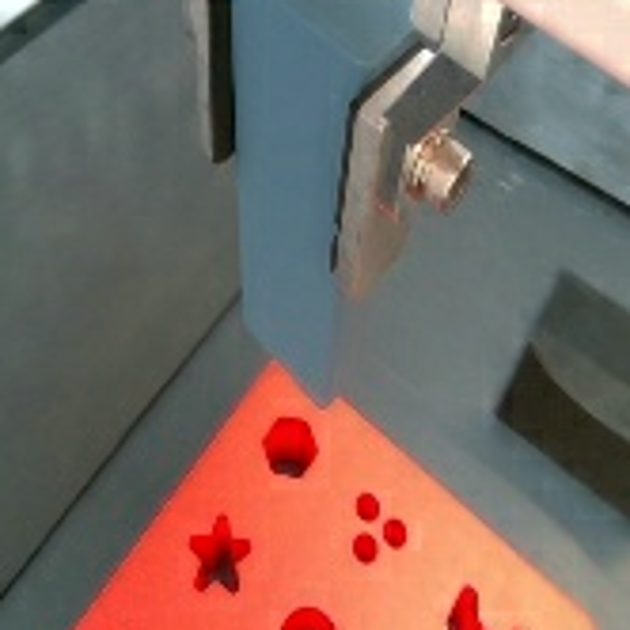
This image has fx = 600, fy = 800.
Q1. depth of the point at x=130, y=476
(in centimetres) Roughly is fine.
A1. Around 43 cm

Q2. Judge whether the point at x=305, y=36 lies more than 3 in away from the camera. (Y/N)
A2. Y

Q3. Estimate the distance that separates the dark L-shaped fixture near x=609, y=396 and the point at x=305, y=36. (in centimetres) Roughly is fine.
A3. Around 43 cm

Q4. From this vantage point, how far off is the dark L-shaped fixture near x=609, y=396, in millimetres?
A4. Around 480 mm

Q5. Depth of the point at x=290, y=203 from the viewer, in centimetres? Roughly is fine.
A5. Around 16 cm

